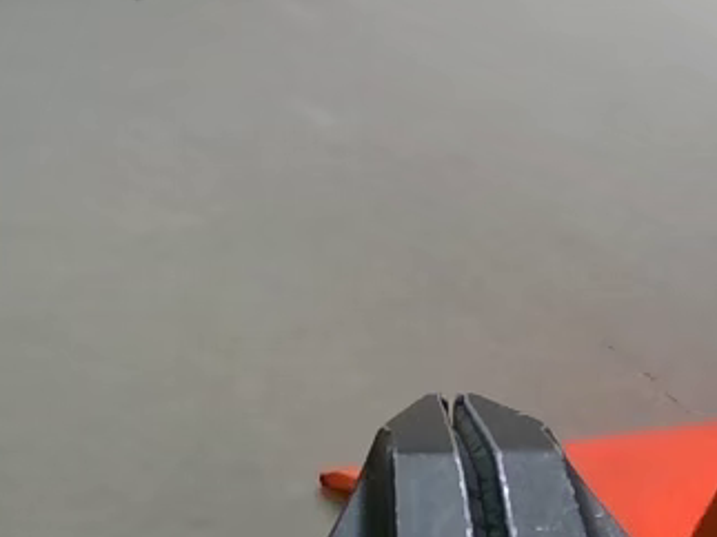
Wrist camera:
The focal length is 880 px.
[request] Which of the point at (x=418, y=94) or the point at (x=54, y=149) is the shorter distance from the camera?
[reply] point at (x=54, y=149)
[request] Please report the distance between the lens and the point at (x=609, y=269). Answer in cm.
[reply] 21.8
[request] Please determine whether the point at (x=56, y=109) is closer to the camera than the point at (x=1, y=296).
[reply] no
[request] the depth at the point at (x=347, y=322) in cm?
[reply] 17.4
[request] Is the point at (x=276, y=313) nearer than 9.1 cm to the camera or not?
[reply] no
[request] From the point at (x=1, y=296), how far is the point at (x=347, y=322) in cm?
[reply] 6.3
